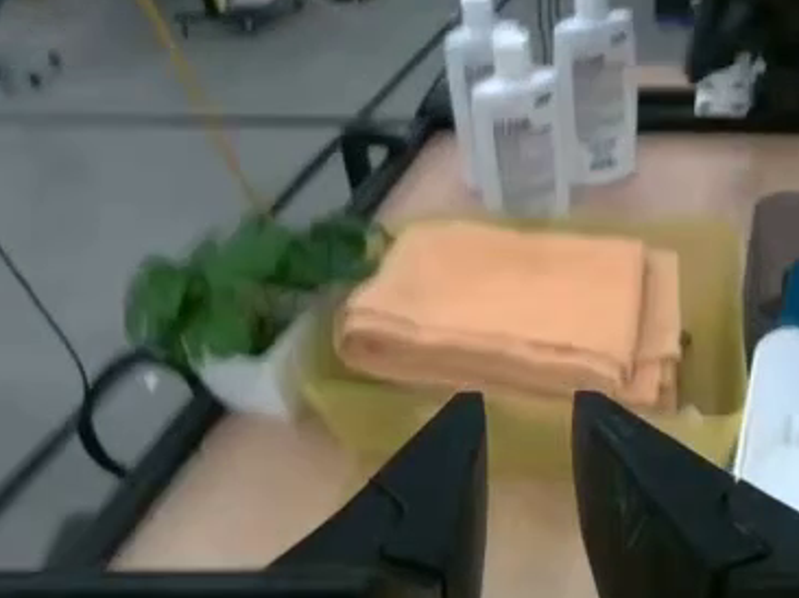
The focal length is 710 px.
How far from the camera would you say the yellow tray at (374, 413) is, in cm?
approx. 40.9 cm
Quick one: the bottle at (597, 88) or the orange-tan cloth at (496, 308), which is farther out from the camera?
the bottle
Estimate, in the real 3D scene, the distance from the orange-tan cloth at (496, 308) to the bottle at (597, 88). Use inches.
approx. 10.9 in
